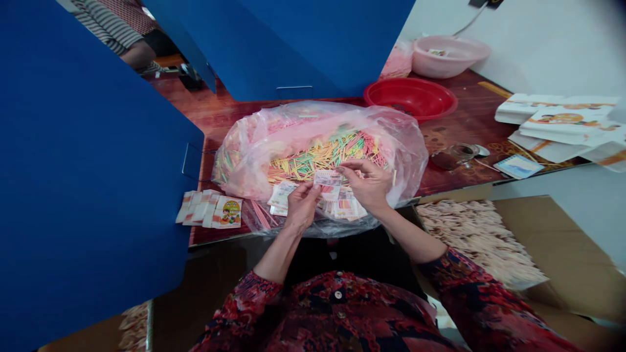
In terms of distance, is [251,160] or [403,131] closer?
[251,160]

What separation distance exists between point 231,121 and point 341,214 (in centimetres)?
64.3

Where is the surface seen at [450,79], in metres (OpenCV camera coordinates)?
(0.700, -0.625, 0.745)

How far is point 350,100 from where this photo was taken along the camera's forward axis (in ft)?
2.300

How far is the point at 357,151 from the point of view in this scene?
516 mm

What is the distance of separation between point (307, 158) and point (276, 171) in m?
0.116

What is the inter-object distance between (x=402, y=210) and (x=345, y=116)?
486 millimetres

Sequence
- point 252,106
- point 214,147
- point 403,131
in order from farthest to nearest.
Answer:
point 252,106 → point 214,147 → point 403,131

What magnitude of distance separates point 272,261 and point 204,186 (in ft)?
1.202

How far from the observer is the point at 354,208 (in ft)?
1.282

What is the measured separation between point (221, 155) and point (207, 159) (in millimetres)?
132

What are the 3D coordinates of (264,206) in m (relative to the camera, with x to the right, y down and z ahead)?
(-0.123, 0.117, 0.431)

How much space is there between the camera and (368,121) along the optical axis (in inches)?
18.53

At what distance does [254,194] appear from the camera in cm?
41.3

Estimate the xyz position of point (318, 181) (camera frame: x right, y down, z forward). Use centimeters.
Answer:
(2.1, 1.5, 32.3)

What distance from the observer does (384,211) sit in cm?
26.3

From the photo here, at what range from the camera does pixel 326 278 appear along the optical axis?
0.333 metres

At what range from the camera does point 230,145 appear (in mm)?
442

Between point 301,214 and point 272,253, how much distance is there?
106 millimetres

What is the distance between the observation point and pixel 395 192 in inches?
17.19

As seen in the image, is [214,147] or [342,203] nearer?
[342,203]

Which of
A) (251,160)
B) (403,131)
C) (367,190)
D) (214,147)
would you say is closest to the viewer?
(367,190)

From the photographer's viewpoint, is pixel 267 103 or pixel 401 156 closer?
pixel 401 156
